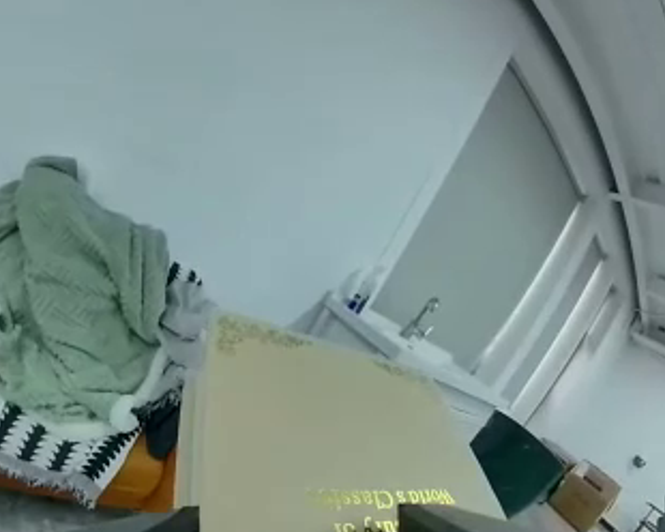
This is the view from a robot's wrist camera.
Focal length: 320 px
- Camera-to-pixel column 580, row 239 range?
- 7.7 feet.
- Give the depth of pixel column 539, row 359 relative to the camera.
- 9.1 feet.
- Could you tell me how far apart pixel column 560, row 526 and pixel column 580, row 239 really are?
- 8.7 feet.
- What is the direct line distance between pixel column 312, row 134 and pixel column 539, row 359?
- 9.5 feet.
